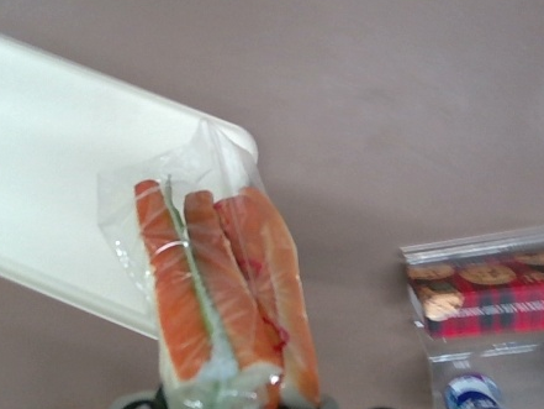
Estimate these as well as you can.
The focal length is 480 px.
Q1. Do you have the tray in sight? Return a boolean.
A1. true

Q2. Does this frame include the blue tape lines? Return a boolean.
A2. false

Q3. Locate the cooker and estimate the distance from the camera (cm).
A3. There isn't a cooker in this view.

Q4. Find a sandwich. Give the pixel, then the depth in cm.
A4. x=225, y=284, 13.4 cm

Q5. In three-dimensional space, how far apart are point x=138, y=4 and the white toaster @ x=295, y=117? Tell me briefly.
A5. I can't find the white toaster in this picture.

